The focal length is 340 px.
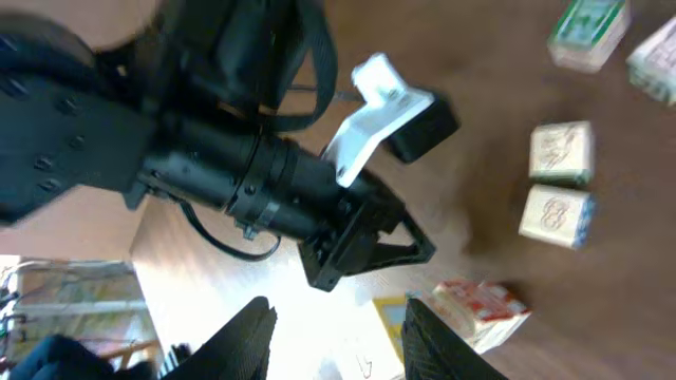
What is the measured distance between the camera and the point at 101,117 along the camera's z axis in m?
0.131

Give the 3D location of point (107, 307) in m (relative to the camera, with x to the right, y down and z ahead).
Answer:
(-1.512, 0.787, 2.253)

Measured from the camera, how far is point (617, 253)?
208 millimetres

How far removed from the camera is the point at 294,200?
19.5 centimetres

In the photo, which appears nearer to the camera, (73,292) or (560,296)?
(560,296)

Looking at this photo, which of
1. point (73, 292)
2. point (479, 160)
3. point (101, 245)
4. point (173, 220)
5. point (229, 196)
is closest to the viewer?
point (229, 196)

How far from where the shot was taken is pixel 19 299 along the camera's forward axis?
180.7 cm

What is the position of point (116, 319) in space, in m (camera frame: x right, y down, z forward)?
(-1.494, 0.892, 2.324)

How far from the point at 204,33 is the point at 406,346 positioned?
0.149 m

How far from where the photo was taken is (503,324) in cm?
19.8

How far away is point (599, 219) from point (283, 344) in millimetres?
325

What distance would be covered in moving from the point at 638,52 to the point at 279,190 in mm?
220

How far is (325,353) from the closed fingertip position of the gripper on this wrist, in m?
0.281

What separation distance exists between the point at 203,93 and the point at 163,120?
2.4 cm

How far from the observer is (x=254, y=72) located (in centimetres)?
16.6

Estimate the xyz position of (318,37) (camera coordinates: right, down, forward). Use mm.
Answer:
(-8, -74, 166)

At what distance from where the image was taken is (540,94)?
0.255 m

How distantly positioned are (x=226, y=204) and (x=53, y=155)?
7.9 cm

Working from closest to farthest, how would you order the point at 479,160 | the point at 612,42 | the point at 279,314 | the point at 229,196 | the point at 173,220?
the point at 229,196 < the point at 612,42 < the point at 479,160 < the point at 279,314 < the point at 173,220

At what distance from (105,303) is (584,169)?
274.0cm

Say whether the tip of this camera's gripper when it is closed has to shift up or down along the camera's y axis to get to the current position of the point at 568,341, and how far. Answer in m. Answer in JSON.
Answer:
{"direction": "down", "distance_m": 0.062}

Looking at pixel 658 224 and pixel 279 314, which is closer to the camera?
pixel 658 224

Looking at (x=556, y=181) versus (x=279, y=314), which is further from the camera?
(x=279, y=314)

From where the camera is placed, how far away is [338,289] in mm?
349

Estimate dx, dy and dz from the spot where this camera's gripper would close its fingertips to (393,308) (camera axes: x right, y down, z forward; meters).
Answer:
(0.025, 0.016, 0.052)

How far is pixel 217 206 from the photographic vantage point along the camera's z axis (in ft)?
0.619

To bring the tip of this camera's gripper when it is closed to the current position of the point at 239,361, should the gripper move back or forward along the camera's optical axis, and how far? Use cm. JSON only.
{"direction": "back", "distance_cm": 2.8}
